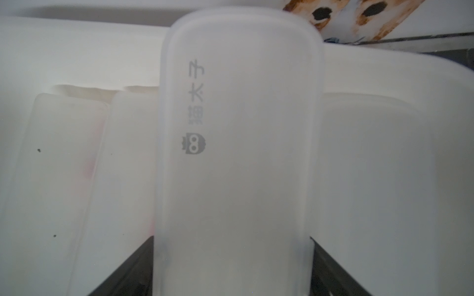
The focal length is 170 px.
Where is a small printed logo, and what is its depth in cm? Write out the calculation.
Location: (193, 141)
Opposite edges: (182, 143), (205, 143)
Apparent span = 205 - 182 = 23 px
Actual span ~ 1.1 cm
Distance from the camera = focal length * actual span / apparent span = 170 * 1.1 / 23 = 8.1 cm
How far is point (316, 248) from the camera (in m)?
0.081
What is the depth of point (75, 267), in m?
0.115
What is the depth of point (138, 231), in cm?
11.1
